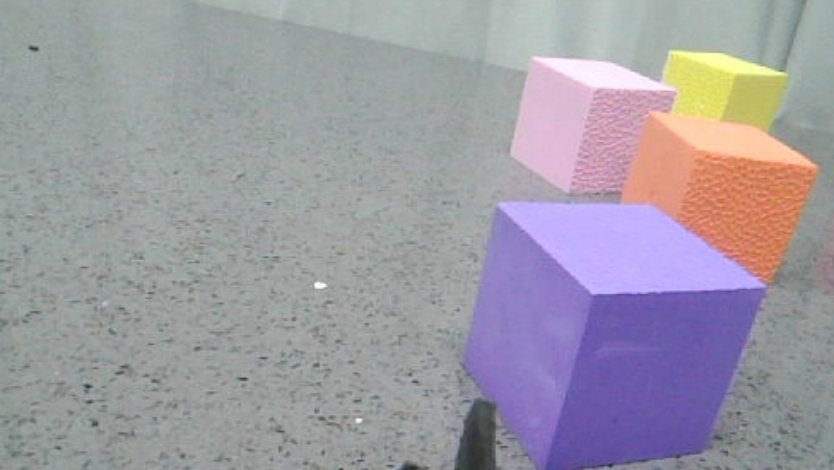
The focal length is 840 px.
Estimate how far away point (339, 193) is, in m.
0.41
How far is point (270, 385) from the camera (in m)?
0.26
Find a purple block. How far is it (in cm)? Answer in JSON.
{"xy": [614, 320], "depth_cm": 22.1}
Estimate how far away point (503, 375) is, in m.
0.26
